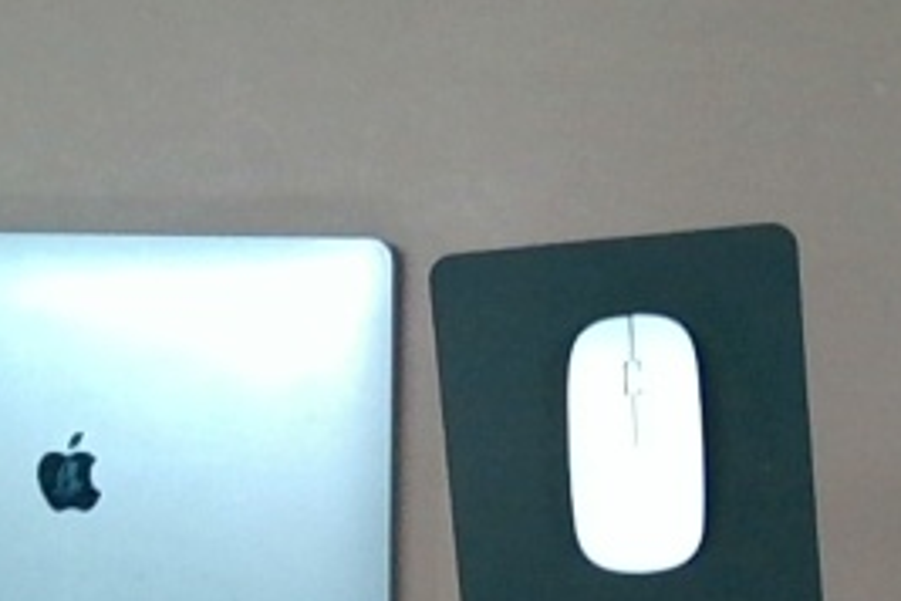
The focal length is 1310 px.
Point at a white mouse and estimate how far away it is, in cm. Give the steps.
Pixel: (632, 362)
Edges: (636, 315), (636, 572)
Span in pixels = 572 - 315 = 257 px
Real span ≈ 11.3 cm
Depth = focal length × real span / span in pixels = 1310 × 11.3 / 257 = 57.6 cm
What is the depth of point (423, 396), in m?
0.595
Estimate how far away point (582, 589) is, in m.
0.598
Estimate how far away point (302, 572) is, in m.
0.600
